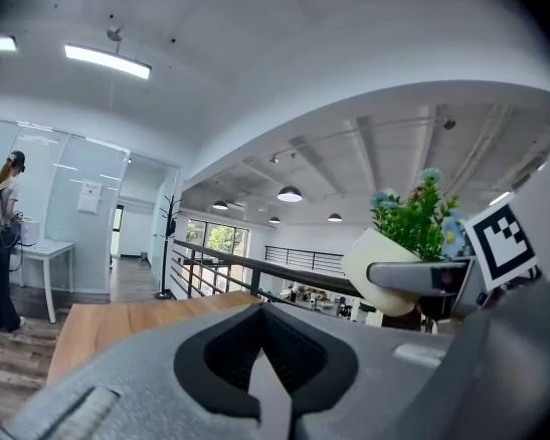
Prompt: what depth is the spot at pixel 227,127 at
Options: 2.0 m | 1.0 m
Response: 2.0 m

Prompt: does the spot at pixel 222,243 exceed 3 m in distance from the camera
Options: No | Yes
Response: Yes

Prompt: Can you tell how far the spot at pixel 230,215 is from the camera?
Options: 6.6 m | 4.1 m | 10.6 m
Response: 6.6 m

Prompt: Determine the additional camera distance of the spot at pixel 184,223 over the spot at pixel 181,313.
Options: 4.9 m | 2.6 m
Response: 4.9 m

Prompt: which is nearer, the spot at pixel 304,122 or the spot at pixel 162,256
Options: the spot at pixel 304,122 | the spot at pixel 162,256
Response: the spot at pixel 304,122

